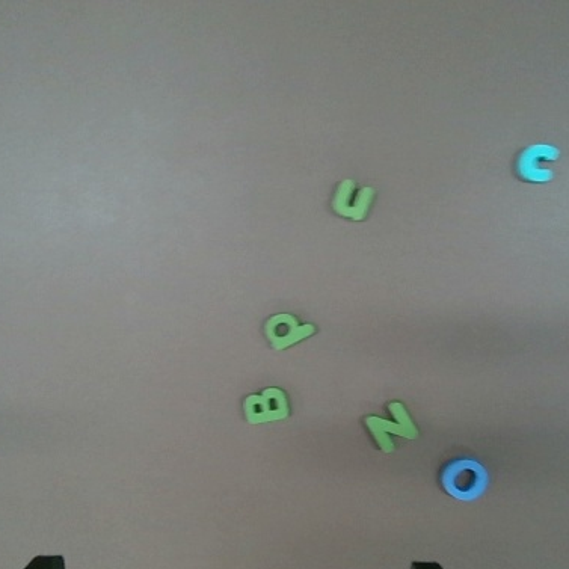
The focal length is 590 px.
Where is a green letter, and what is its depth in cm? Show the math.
Location: (399, 426)
Edges: (372, 437), (409, 416)
Span in pixels = sqrt((409 - 372)^2 + (437 - 416)^2) = 43 px
Actual span ≈ 3.2 cm
Depth = focal length * actual span / span in pixels = 590 * 3.2 / 43 = 43.9 cm
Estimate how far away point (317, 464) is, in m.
0.455
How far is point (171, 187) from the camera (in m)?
0.418
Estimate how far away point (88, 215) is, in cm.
42.3
